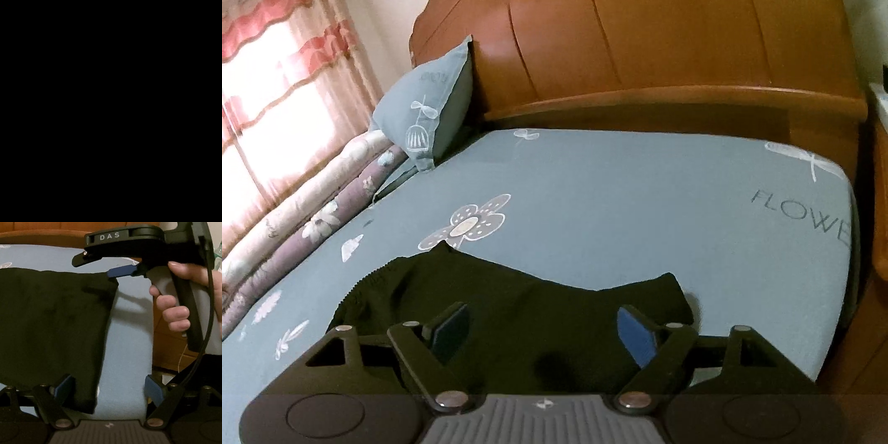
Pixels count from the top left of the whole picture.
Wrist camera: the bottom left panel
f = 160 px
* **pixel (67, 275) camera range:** 28.1cm.
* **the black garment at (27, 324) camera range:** 17.3cm.
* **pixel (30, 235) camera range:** 51.9cm.
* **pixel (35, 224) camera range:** 49.7cm.
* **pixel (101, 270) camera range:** 40.6cm.
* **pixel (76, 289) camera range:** 25.3cm.
